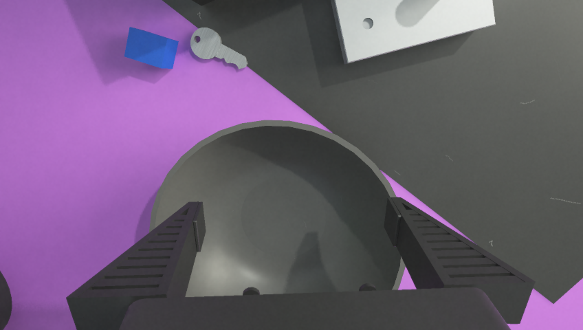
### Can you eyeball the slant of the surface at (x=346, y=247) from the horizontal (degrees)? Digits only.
38

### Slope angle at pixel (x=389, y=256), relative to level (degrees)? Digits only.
68

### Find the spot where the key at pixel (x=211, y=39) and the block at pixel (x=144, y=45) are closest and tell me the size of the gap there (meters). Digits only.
0.01

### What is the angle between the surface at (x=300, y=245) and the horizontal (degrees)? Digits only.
0

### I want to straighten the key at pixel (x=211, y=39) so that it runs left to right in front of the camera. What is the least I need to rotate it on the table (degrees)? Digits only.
37

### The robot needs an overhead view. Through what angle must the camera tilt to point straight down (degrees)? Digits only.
14

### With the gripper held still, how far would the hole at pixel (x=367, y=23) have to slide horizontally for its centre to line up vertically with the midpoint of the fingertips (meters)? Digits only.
0.09

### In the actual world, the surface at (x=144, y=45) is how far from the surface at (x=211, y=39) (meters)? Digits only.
0.04

